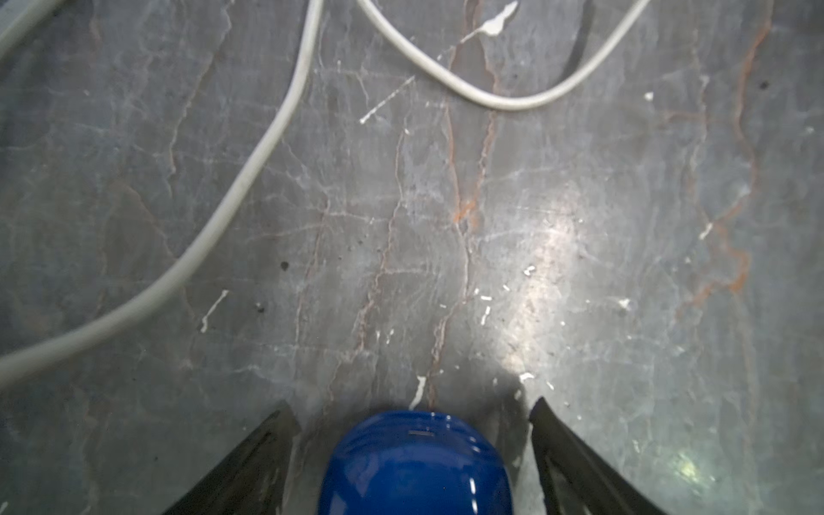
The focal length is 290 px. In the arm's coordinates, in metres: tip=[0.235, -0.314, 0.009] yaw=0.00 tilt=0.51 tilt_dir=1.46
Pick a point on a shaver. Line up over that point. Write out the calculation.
Shaver: pixel (414, 464)
Where the gripper would land: (409, 423)
Offset right in the image ≈ 0.000 m
Offset up in the image ≈ -0.001 m
Image right, in the arm's axes = (cos(yaw), sin(yaw)) = (cos(0.00), sin(0.00)) = (1.000, 0.000)
Image up, in the arm's axes = (-sin(yaw), cos(yaw)) = (0.000, 1.000)
Move = offset right × image right + offset up × image up = 0.000 × (1.000, 0.000) + (-0.001) × (0.000, 1.000) = (0.000, -0.001) m
New position = tip + move = (0.235, -0.314) + (0.000, -0.001) = (0.235, -0.315) m
Length of the move = √(0.000² + (-0.001)²) = 0.001 m
Lined up before moving (within 0.02 m)? 0.001 < 0.02, so yes
